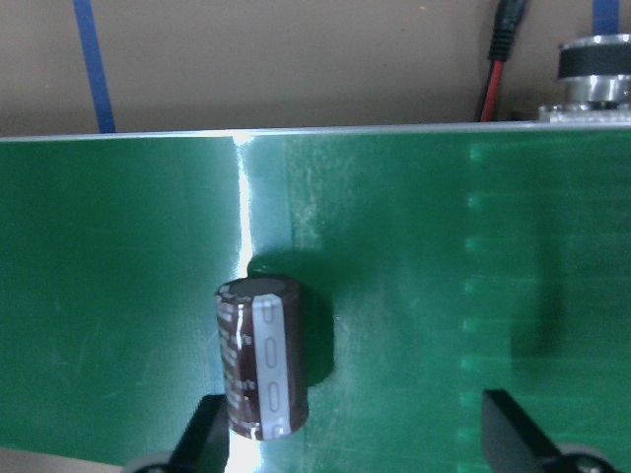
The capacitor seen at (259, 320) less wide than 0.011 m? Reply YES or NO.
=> NO.
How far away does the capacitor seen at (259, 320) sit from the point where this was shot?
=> 15.2 cm.
